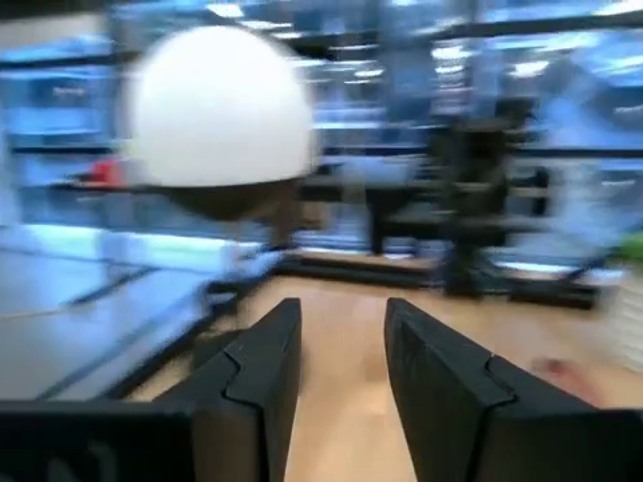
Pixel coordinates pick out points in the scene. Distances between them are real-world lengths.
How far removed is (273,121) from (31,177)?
4345 millimetres

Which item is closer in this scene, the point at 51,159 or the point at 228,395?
the point at 228,395

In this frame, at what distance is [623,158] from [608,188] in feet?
0.51

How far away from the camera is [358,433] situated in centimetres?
43.7

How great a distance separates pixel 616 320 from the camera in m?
0.57

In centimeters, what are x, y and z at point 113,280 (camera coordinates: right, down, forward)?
(-142.6, 27.0, 289.6)

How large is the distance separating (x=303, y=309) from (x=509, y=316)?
32.2cm

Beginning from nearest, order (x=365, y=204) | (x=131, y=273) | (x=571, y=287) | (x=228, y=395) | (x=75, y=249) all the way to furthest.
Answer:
(x=228, y=395) → (x=571, y=287) → (x=365, y=204) → (x=131, y=273) → (x=75, y=249)

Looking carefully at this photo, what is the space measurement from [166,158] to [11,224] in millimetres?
4544

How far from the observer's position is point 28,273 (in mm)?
2982

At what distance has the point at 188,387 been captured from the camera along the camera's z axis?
63 millimetres

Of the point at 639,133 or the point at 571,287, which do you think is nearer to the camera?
the point at 571,287

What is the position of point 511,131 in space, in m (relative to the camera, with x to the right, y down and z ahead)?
(0.241, -0.139, 0.561)

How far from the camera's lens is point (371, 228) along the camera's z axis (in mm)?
1092

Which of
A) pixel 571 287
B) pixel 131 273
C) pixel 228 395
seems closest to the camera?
pixel 228 395

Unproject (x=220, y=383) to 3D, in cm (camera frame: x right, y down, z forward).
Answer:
(-1.5, 2.1, 6.4)

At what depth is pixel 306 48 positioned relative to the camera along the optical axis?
2.35 metres

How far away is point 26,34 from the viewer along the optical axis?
3.44m

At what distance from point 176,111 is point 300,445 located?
13.16 inches

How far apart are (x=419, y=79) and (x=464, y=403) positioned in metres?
2.42

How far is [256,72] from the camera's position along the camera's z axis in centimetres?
40.7

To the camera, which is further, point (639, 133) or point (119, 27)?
point (119, 27)

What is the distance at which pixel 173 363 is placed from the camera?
1.783 ft
